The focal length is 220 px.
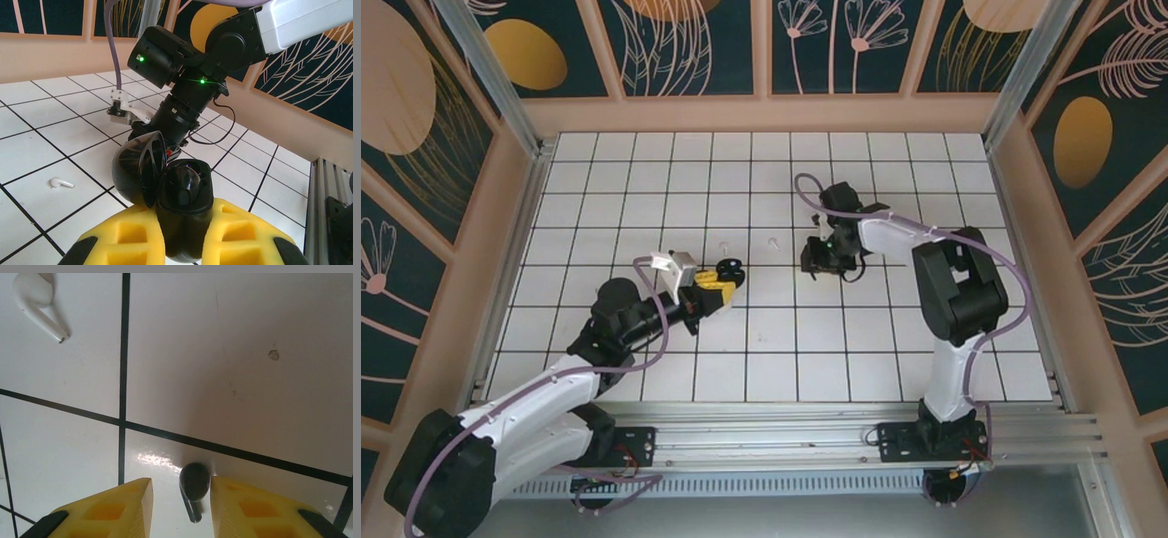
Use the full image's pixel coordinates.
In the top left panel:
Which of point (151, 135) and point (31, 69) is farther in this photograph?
point (31, 69)

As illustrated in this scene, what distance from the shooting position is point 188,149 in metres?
0.503

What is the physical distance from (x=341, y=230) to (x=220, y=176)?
0.764 feet

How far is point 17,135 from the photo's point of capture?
1.267ft

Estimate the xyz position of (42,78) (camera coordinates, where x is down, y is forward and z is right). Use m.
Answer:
(-0.152, 0.596, -0.367)

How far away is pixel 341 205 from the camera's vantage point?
18.54 inches

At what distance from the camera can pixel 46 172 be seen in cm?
33.6

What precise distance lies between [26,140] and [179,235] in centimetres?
40.7

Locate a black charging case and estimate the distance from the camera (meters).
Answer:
(186, 201), 0.072 meters

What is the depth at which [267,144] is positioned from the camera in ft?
2.094

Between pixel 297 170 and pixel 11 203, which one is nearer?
pixel 11 203

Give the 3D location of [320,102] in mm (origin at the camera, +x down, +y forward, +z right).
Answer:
(-91, 628, 422)

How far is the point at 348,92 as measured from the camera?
58.8 centimetres

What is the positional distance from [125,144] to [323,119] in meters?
0.717

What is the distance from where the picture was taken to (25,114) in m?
0.440

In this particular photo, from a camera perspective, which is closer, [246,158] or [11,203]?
[11,203]

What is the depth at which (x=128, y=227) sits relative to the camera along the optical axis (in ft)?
0.231

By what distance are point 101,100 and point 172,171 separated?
21.31 inches
